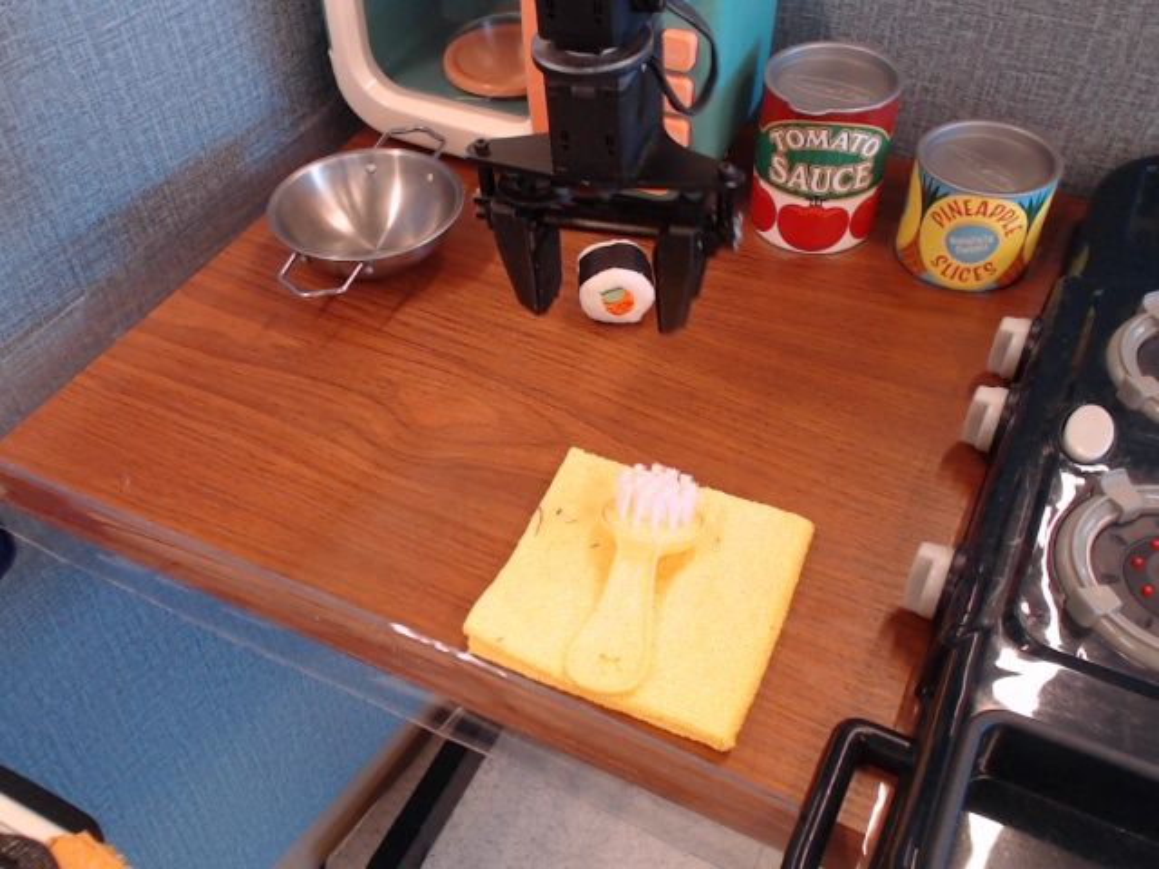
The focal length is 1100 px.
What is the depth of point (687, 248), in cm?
38.6
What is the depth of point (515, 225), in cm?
40.6
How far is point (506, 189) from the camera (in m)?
0.408
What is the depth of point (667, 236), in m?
0.386
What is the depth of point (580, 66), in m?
0.347
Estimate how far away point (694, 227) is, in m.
0.383
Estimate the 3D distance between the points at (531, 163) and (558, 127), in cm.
2.3
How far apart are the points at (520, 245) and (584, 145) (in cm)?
5.1
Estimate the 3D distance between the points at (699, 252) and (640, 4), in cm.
8.8
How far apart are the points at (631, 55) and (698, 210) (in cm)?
6.0
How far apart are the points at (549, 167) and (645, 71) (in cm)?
4.7
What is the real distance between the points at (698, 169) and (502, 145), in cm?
7.4
